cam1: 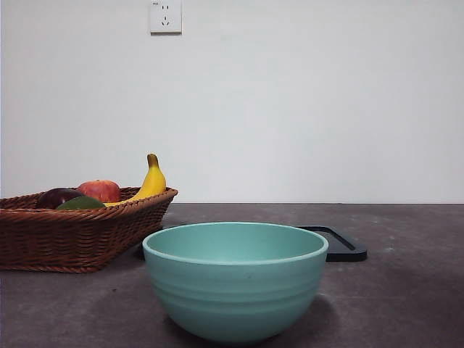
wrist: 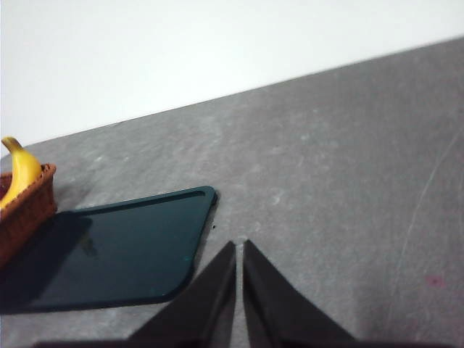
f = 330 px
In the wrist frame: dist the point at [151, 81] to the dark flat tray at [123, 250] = 49.4 cm.
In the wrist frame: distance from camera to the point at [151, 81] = 75.0 cm.
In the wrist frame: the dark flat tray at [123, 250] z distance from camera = 36.1 cm.
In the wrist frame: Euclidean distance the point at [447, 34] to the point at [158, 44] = 56.5 cm.
